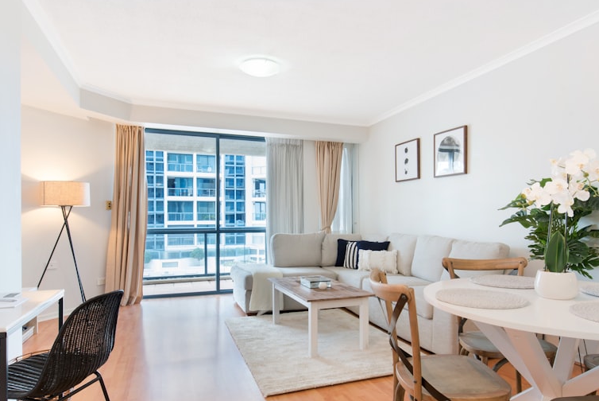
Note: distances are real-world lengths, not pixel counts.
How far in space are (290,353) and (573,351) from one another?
2.08m

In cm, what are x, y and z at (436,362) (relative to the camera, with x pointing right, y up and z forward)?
(64, -75, 174)

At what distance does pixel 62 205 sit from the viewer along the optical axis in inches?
171

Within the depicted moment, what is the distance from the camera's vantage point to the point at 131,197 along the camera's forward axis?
515cm

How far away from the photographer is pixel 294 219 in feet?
19.5

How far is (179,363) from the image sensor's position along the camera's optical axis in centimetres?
305

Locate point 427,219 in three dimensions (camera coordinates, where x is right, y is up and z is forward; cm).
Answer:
(154, -23, 461)

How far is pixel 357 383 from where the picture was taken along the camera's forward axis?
2.63 metres

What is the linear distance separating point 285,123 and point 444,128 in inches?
90.2

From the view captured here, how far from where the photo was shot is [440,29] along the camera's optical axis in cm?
299

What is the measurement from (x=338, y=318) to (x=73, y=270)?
10.6 feet

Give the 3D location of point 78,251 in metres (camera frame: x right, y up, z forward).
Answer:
(-2.70, -0.64, 4.86)

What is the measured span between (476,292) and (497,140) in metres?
2.37

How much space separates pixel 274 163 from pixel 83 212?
2592mm

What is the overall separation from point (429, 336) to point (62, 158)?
445 centimetres

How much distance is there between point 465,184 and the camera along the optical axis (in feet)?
13.1

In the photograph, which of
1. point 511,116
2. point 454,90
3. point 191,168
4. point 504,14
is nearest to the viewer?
point 504,14

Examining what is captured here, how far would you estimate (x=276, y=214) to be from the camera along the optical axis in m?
5.87

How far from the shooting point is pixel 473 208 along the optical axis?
386 cm

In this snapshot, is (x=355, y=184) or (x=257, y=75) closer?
(x=257, y=75)

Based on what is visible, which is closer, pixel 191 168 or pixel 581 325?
pixel 581 325

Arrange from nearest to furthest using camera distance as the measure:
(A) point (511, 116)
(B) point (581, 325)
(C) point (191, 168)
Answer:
(B) point (581, 325), (A) point (511, 116), (C) point (191, 168)
